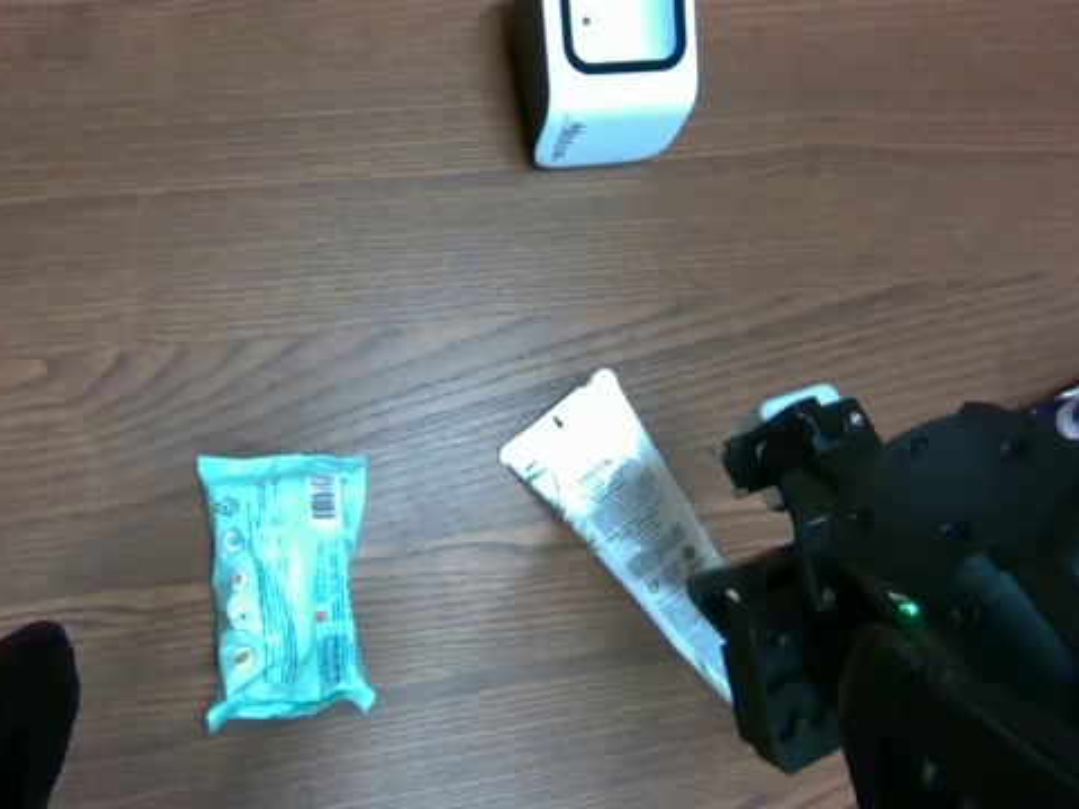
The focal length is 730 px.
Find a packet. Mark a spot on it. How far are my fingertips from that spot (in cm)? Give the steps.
Where the fingertips would meet: pixel (440, 665), depth ≈ 9.5 cm
Packet: pixel (286, 502), depth ≈ 36.7 cm
Ahead = object depth − fingertip depth = 36.7 − 9.5 = 27.2 cm
Right of the fingertips ≈ -8.0 cm
Down from the fingertips ≈ 1.4 cm
Total distance = √(ahead² + right² + down²) = √(27.2² + (-8.0)² + 1.4²) = 28.4 cm
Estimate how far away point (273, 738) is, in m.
0.362
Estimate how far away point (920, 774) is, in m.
0.074
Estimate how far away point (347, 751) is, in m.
0.367
